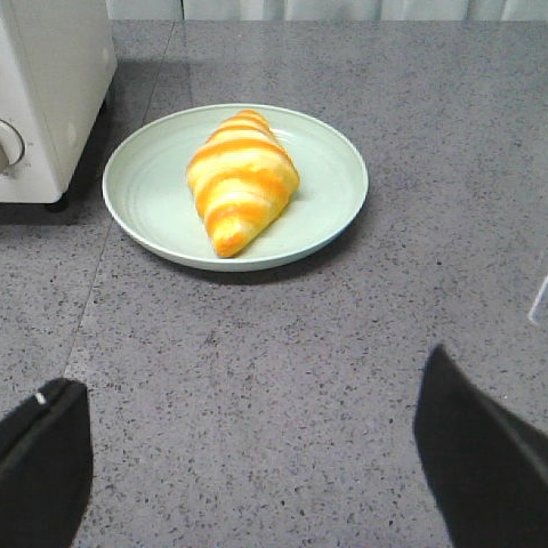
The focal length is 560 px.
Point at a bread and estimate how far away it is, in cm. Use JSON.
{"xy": [243, 177], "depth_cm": 38.9}
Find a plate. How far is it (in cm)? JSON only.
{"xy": [146, 193], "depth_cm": 43.9}
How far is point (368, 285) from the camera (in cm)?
37.5
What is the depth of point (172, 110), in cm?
54.1
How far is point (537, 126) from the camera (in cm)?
50.9
